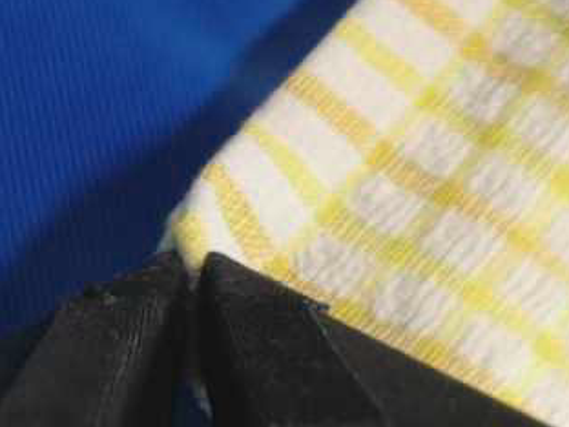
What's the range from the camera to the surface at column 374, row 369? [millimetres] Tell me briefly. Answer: It's roughly 110 mm from the lens.
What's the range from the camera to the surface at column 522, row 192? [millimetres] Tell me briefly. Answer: It's roughly 185 mm from the lens.
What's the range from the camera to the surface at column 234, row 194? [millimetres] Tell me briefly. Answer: It's roughly 171 mm from the lens.
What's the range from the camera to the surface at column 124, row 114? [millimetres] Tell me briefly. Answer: It's roughly 178 mm from the lens.
